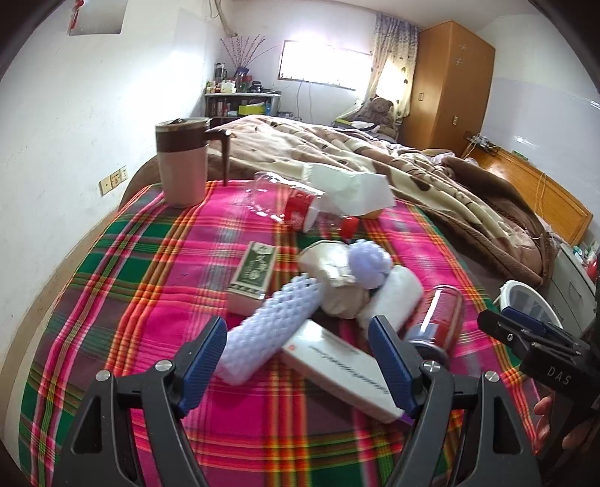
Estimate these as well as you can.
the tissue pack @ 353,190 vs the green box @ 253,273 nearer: The green box
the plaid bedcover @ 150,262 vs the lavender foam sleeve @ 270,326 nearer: The lavender foam sleeve
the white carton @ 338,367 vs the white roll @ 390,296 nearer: The white carton
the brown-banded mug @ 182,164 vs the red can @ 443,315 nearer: The red can
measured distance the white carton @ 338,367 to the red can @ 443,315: 3.9 in
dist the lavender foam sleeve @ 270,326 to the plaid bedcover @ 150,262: 6.6 in
